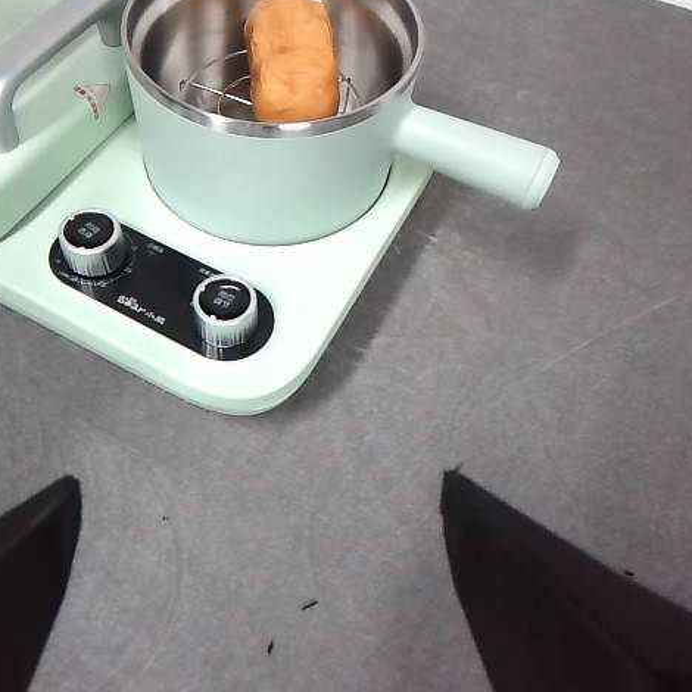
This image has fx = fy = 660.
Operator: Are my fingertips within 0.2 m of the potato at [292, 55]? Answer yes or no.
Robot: No
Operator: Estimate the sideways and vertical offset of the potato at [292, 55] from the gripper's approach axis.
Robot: 0.016 m to the right, 0.083 m up
